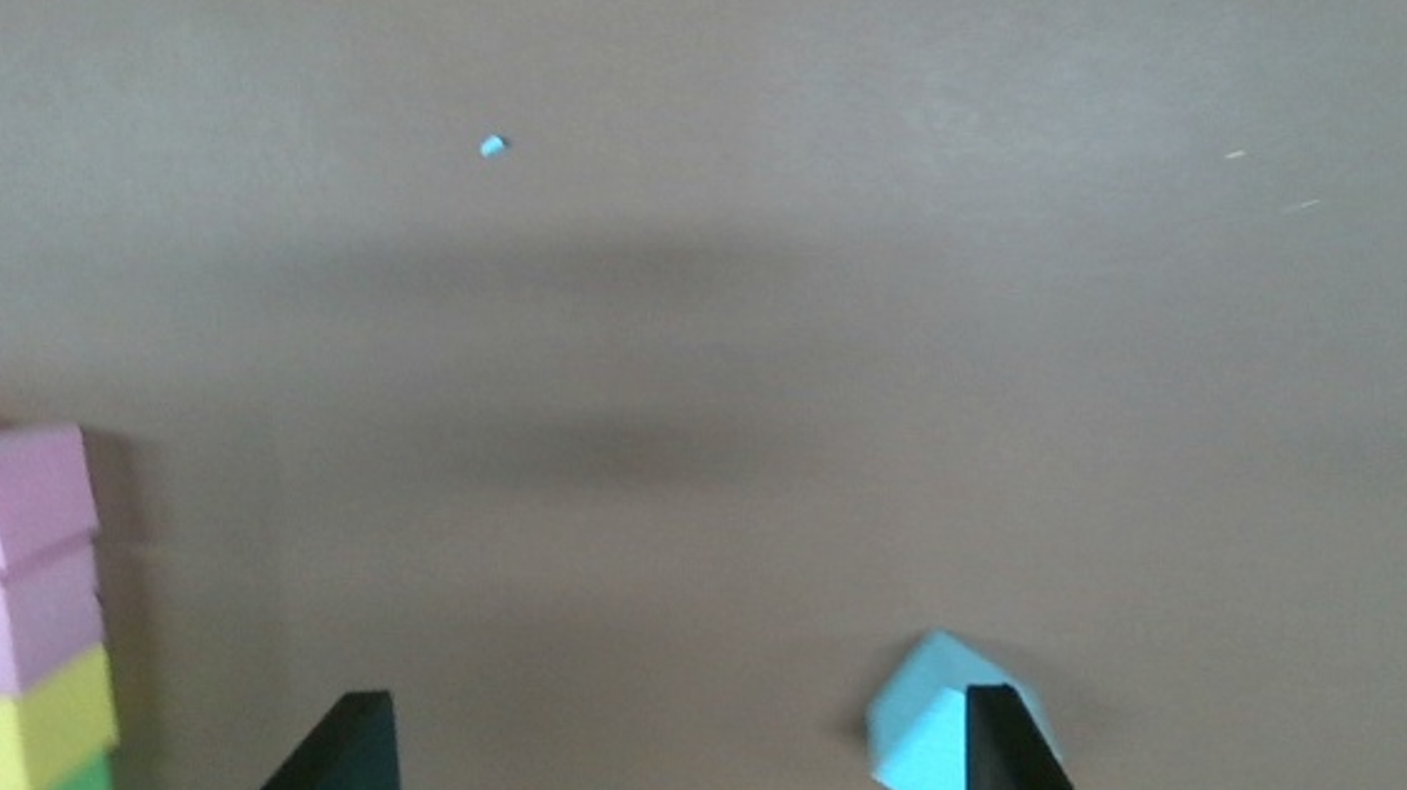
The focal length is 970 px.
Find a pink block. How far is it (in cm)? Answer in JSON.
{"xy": [18, 491], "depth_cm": 48.5}
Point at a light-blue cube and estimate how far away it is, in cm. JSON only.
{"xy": [918, 716], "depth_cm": 44.3}
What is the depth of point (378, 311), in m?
0.49
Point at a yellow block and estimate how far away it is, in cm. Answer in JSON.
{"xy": [11, 748], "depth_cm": 48.8}
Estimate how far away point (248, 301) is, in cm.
50.1
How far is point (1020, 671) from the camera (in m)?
0.49
